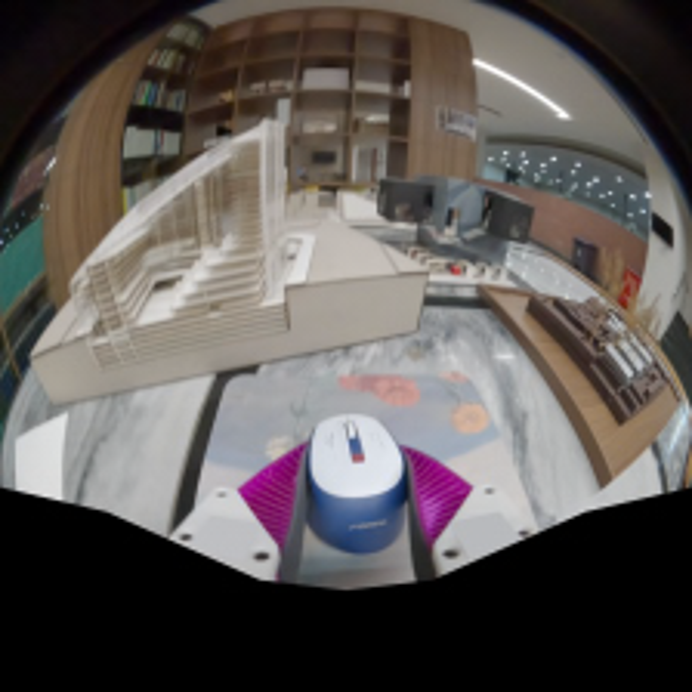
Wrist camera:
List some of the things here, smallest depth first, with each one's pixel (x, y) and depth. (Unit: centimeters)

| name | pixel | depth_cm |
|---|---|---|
| white architectural model | [208, 273] | 22.1 |
| floral mouse pad | [257, 418] | 22.8 |
| black computer monitor | [508, 217] | 41.1 |
| black computer monitor | [400, 199] | 50.6 |

